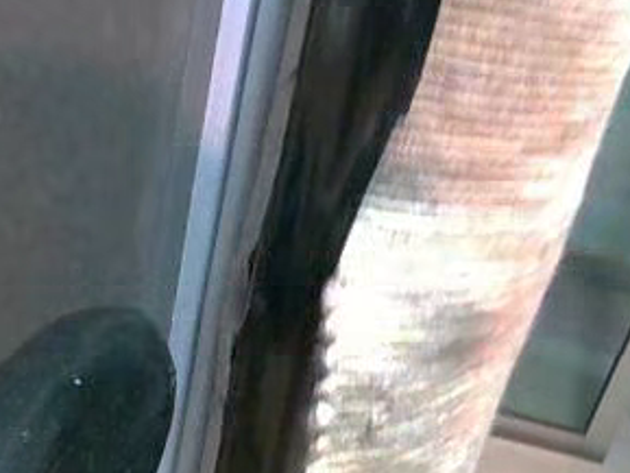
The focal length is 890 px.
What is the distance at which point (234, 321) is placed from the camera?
111 mm

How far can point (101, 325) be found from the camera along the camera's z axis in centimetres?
9.1

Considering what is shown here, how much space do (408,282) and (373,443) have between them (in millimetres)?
23

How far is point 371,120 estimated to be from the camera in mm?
92

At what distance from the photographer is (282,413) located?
109 millimetres

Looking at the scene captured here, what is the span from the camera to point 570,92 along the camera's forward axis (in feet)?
0.323

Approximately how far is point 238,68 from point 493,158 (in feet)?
0.098

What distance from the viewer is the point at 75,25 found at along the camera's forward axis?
95 millimetres

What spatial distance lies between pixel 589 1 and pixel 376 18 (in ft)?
0.079

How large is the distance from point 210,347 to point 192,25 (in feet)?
0.134

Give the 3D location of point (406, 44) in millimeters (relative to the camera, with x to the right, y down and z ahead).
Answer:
(9, -19, 89)

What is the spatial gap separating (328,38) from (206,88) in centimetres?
1.6

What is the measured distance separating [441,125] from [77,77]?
39 millimetres

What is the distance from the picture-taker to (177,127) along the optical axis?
0.332ft

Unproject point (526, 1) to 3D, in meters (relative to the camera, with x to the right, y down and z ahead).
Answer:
(0.022, -0.024, 0.090)

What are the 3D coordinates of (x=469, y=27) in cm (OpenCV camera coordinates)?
(1.6, -2.1, 8.9)

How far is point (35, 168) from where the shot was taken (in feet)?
0.337

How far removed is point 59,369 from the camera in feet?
0.265
